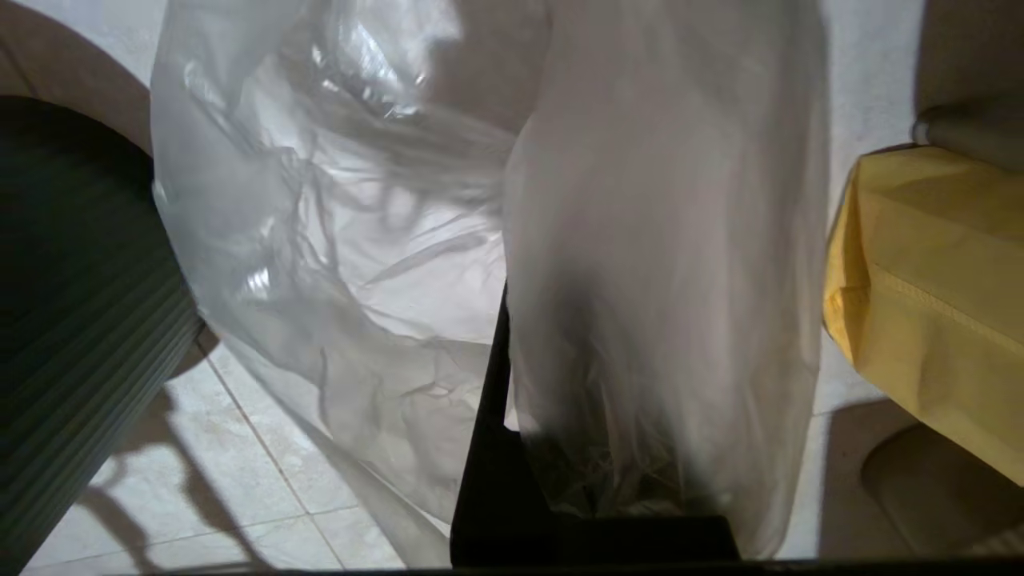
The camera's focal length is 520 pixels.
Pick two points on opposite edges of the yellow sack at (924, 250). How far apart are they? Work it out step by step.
Real size: about 17.3 cm
Edge pixels: (924, 147), (924, 421)
Apparent size = 421 - 147 = 274 px
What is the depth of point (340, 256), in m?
0.303
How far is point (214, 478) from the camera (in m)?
0.457
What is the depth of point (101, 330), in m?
0.251
